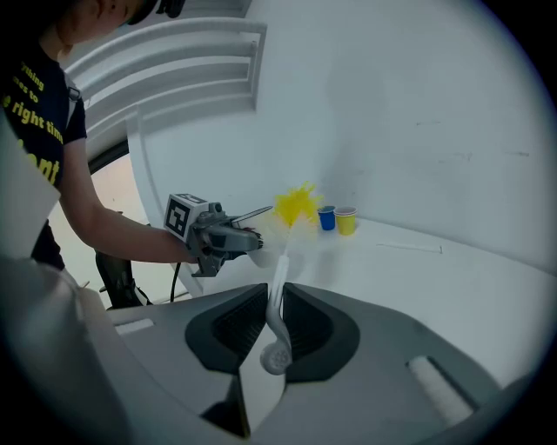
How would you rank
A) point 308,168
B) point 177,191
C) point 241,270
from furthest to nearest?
point 177,191, point 308,168, point 241,270

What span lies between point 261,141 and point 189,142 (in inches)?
22.81

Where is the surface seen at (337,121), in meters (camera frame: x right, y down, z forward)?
(0.233, -0.388, 0.418)

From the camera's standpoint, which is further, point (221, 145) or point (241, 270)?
point (221, 145)

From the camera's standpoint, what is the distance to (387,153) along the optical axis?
31.6 centimetres

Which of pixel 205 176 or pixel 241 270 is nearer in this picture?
pixel 241 270

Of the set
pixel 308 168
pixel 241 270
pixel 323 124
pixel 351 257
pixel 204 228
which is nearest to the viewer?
pixel 204 228

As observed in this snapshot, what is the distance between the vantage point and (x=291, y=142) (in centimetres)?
71.8

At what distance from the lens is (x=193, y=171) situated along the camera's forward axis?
0.85 metres

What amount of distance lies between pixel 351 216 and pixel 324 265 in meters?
0.18

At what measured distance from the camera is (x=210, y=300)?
0.07m

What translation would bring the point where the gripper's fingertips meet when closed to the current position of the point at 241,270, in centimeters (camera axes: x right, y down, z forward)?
(-10.4, 10.3, 27.0)

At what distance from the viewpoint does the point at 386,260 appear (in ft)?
0.84

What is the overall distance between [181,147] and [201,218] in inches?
38.44

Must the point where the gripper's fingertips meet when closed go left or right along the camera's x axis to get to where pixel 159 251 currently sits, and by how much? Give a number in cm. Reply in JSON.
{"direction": "left", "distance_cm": 22.0}

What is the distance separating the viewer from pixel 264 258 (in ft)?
0.68

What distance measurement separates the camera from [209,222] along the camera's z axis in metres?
0.21

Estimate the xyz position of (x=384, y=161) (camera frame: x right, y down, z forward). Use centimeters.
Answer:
(34.6, -19.1, 33.7)

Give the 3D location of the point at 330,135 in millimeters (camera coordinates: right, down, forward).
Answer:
(221, -358, 476)

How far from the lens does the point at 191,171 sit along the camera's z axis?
2.765ft

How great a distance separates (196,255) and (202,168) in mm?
922

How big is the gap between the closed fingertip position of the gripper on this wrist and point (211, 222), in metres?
0.15

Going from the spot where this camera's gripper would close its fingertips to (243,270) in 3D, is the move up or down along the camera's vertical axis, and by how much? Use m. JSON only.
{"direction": "down", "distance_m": 0.102}

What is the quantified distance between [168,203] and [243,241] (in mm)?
155

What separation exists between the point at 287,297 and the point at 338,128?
0.59 metres

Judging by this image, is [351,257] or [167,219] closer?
[167,219]

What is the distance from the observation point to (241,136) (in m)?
0.95
